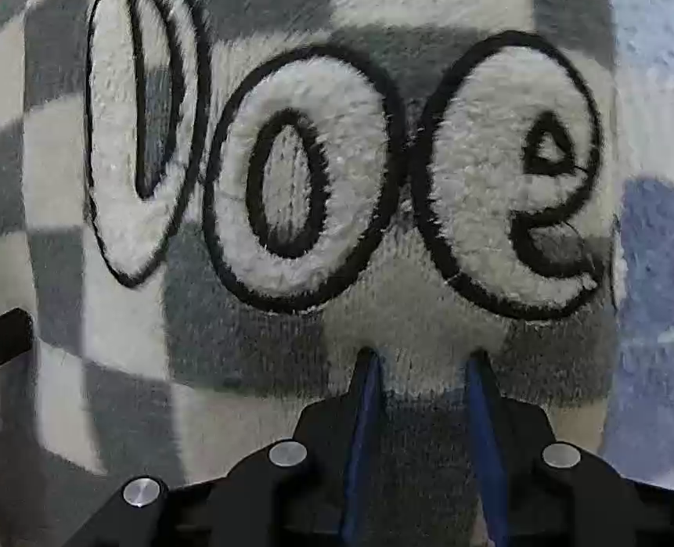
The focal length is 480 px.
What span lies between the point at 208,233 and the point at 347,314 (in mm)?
45

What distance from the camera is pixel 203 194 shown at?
129mm

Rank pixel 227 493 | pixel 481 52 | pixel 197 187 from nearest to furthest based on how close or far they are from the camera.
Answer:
1. pixel 227 493
2. pixel 481 52
3. pixel 197 187

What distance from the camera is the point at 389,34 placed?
0.108 metres

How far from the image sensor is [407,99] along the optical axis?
11.0cm

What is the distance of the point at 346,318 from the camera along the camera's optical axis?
124 mm

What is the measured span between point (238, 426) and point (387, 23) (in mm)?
119

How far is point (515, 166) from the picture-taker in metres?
0.108

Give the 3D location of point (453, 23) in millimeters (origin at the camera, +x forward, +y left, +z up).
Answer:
(104, -27, 61)

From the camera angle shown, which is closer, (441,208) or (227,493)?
(227,493)

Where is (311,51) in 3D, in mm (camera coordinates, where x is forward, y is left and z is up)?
(113, 8, 56)

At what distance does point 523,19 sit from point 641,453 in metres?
0.169

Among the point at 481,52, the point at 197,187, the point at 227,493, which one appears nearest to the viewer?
the point at 227,493

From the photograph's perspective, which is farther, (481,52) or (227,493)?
(481,52)

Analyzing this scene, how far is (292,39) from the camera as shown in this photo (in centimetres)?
11.4

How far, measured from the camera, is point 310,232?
4.80 inches

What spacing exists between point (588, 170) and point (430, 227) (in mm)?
43

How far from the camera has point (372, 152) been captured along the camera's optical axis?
0.375 ft

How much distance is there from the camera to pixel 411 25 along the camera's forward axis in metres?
0.107

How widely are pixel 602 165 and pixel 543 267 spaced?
3.1cm

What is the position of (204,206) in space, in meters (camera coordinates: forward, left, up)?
(0.130, 0.037, 0.018)

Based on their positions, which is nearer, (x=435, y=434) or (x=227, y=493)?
(x=227, y=493)

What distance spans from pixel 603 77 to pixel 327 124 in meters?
0.074
